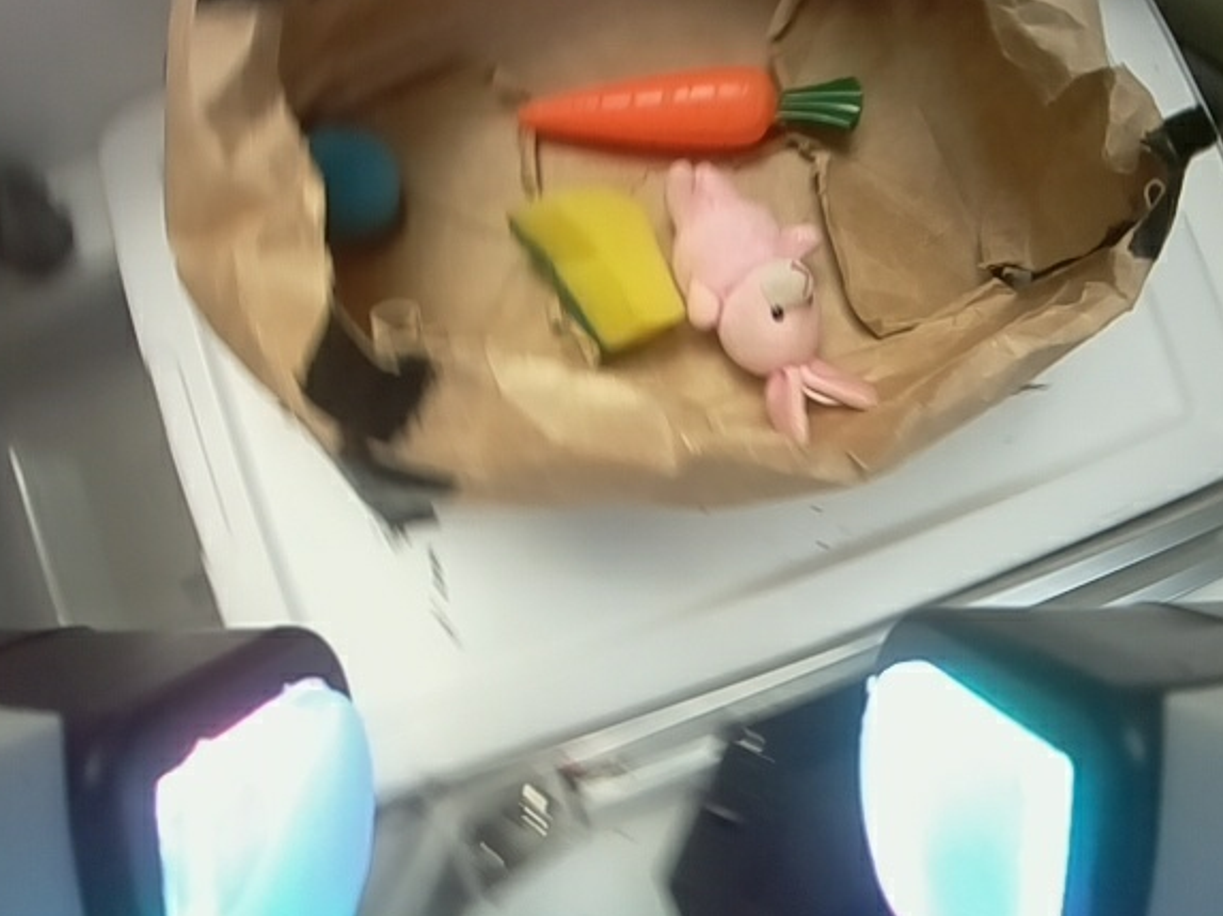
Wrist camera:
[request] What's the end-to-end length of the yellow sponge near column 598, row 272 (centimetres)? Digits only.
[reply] 5.8
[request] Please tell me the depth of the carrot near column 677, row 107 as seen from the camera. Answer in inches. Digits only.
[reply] 9.9
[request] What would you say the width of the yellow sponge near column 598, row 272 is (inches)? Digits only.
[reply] 1.6
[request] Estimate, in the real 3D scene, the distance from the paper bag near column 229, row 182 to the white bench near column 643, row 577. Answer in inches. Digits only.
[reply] 7.2
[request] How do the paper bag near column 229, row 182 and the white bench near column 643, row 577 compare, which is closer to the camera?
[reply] paper bag
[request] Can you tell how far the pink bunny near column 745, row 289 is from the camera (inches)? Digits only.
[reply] 9.4
